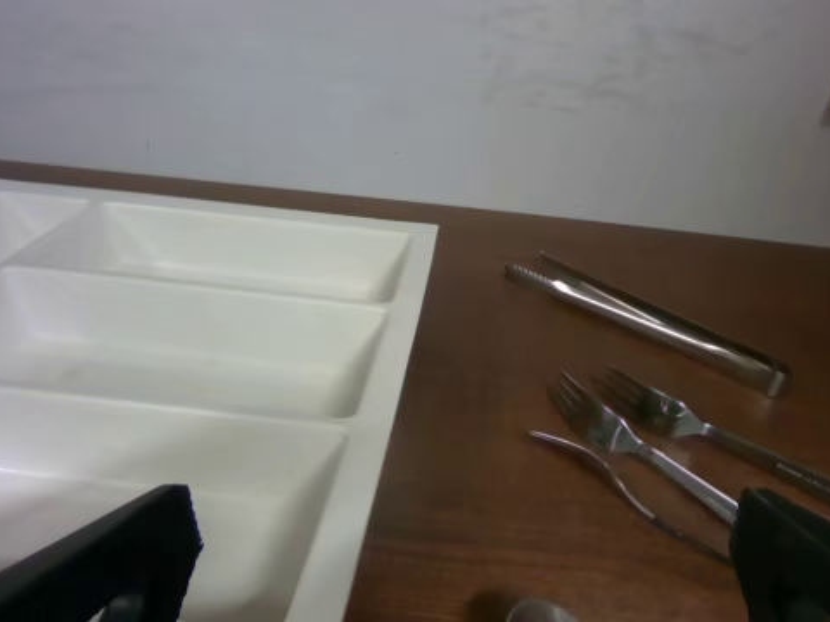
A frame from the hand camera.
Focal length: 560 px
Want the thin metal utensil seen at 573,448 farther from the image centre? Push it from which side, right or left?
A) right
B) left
B)
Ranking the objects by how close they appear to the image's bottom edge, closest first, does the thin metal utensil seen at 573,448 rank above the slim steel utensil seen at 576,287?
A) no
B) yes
B)
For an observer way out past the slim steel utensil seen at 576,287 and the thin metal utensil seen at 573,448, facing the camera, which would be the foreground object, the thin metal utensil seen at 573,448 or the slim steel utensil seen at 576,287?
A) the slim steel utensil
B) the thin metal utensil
A)
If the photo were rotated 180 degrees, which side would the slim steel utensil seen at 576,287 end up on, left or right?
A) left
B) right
A)
